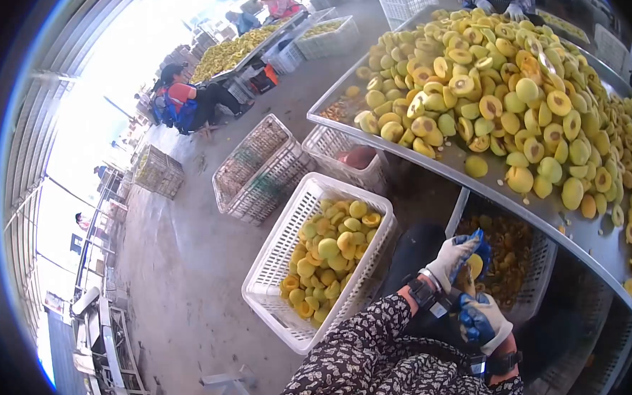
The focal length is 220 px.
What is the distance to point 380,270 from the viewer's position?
29.69 inches

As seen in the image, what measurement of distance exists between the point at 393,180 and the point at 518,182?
545mm

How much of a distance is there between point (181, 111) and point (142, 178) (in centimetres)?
84.4

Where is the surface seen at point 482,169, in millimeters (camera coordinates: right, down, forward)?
(390, -71, 407)

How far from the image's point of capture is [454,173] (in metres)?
0.398

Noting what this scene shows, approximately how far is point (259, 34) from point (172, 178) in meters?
1.726

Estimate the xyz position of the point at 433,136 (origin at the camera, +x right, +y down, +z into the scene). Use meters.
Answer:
(0.289, -0.157, 0.480)

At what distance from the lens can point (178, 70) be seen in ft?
4.657

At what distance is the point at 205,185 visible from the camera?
1929 millimetres

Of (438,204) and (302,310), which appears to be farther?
(438,204)

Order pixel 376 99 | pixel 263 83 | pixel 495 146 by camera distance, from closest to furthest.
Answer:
pixel 495 146 < pixel 376 99 < pixel 263 83

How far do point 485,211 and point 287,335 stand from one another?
882 millimetres

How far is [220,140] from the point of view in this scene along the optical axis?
2.013 metres

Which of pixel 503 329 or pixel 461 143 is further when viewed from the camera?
pixel 461 143

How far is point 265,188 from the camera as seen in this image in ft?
3.687

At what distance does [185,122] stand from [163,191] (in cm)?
83.0

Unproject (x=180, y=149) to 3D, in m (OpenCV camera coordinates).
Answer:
(-1.990, -0.699, 2.712)

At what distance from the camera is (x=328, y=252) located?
0.714 m

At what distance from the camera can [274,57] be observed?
5.975ft

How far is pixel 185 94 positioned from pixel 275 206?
52.94 inches

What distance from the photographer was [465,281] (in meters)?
0.314

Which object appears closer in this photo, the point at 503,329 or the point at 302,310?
the point at 503,329

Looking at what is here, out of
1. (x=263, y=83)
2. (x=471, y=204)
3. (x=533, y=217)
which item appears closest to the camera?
(x=533, y=217)
